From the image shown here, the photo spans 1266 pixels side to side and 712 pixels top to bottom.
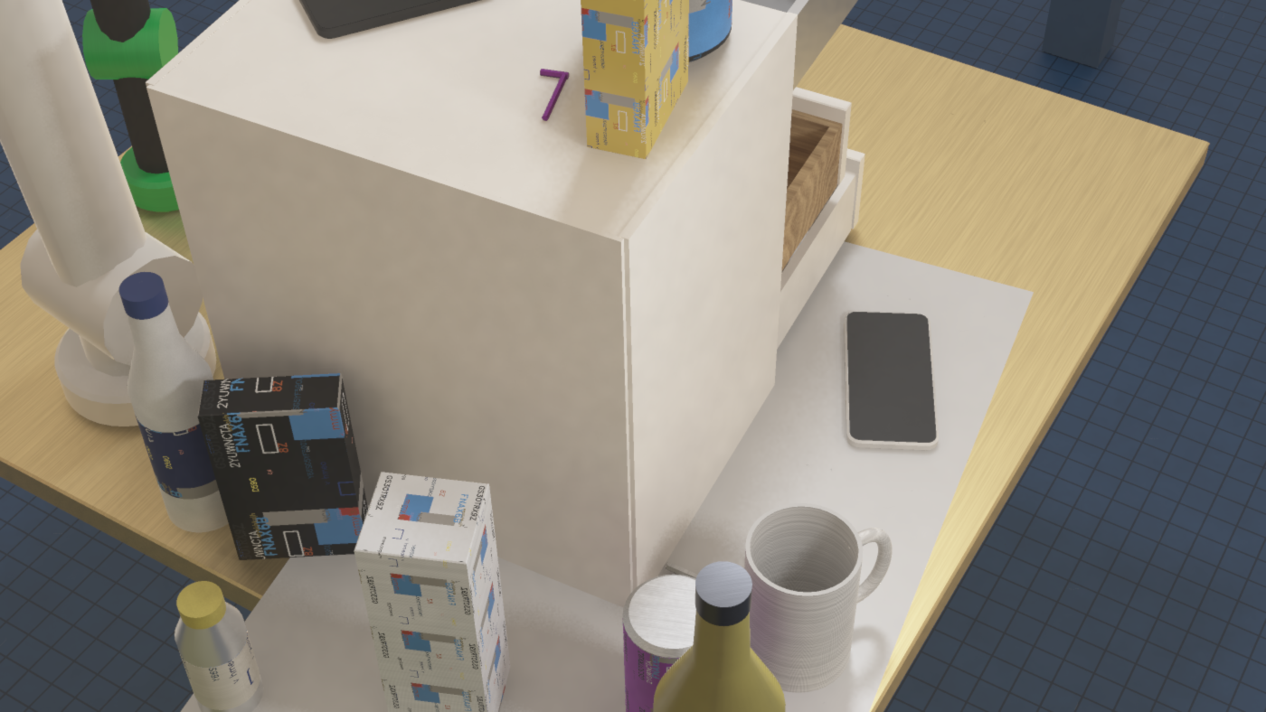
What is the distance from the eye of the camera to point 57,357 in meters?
1.415

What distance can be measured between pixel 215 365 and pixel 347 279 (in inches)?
13.07

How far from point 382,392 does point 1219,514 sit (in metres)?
1.246

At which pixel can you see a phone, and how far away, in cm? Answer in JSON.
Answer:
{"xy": [890, 381], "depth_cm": 141.6}

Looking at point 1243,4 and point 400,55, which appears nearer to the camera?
point 400,55

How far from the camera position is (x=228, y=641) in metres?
1.157

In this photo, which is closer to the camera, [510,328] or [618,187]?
[618,187]

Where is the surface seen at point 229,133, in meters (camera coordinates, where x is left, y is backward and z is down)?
(0.260, -1.115, -0.143)

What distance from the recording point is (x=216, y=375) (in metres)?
1.445

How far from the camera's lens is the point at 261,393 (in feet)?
3.955

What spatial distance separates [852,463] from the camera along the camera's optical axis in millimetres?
1367

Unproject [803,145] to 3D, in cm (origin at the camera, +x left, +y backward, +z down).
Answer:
(-14.1, -143.2, -17.4)

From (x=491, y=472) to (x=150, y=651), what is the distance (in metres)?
0.905

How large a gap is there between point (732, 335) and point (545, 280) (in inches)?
9.58

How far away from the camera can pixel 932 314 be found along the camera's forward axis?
1.482 metres

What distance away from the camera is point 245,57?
3.754 ft

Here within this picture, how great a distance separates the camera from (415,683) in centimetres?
115.3

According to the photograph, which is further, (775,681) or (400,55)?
(400,55)
